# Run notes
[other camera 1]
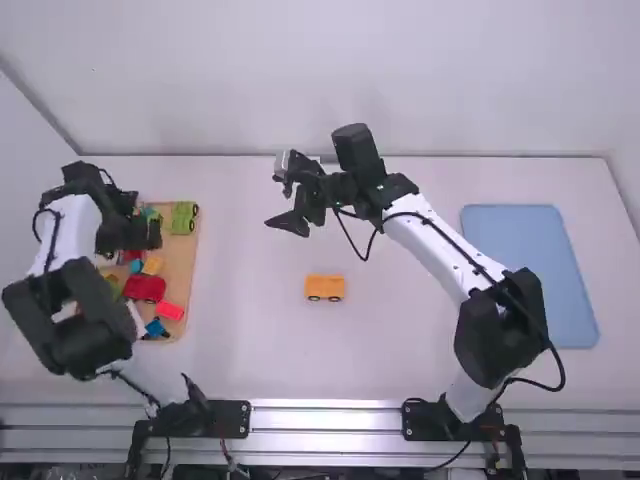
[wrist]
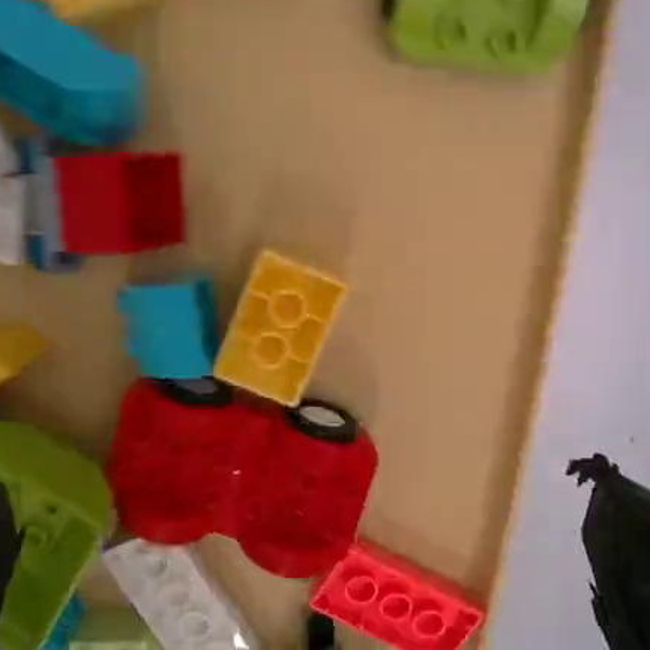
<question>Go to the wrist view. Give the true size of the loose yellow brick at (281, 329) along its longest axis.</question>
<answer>About 5 centimetres</answer>
